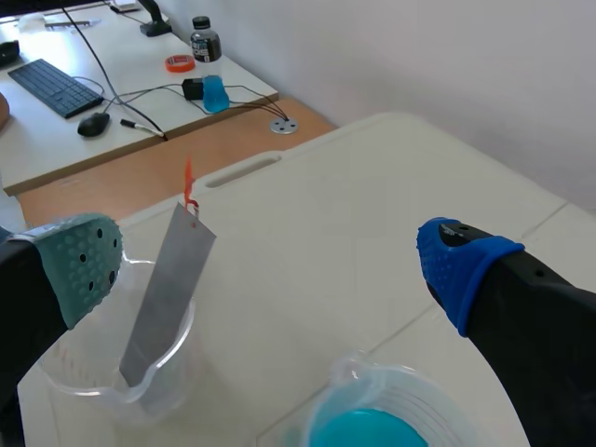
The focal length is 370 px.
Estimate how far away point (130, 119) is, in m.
0.932
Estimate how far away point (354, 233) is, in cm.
38.2
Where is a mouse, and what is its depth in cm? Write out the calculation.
Position in the image: (94, 124)
Endpoints: (79, 133), (109, 117)
Apparent size = sqrt((109 - 79)**2 + (133 - 117)**2) = 34 px
True size ~ 8.3 cm
Depth = focal length * true size / apparent size = 370 * 8.3 / 34 = 90.3 cm
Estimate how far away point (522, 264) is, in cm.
7.9
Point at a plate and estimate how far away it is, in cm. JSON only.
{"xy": [169, 290], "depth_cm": 24.0}
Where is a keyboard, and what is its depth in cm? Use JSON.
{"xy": [56, 86], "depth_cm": 103.8}
